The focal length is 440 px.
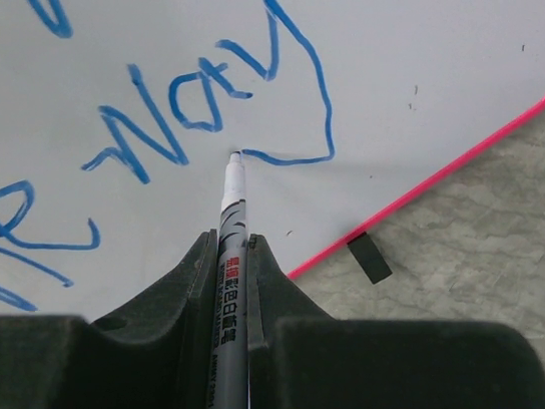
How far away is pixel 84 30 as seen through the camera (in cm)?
14.0

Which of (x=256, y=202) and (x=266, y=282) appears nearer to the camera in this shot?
(x=266, y=282)

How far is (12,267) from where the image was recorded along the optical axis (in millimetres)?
190

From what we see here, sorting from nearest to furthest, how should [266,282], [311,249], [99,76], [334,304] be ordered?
[266,282] → [99,76] → [311,249] → [334,304]

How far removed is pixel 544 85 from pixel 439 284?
0.390ft

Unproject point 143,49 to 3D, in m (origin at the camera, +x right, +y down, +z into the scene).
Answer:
(-0.046, -0.055, 0.150)

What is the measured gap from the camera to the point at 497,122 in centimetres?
22.8

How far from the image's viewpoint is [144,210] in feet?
0.636

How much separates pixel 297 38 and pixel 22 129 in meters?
0.107

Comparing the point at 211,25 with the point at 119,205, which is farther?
the point at 119,205

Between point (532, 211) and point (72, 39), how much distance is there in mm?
244

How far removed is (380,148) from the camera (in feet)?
0.709

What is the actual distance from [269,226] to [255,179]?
0.096 feet

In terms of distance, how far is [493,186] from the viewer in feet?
0.829

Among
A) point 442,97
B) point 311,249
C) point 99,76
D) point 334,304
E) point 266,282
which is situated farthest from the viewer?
point 334,304

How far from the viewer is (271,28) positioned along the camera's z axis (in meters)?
0.159

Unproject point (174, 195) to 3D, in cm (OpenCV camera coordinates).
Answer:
(-4.4, -0.4, 19.4)

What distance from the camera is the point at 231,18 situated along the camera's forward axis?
15.3cm

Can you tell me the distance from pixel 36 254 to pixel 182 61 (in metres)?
0.110

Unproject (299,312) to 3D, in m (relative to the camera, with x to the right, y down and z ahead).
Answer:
(0.005, 0.020, 0.081)

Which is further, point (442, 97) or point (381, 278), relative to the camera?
point (381, 278)

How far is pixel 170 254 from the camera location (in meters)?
0.210

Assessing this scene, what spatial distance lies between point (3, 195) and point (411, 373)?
0.594 feet
